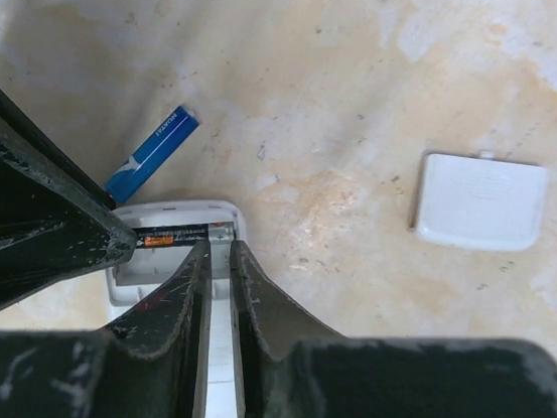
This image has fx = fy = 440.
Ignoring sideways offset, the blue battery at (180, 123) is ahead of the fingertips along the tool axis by 4.1cm.
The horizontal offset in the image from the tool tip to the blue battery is 1.5cm left.
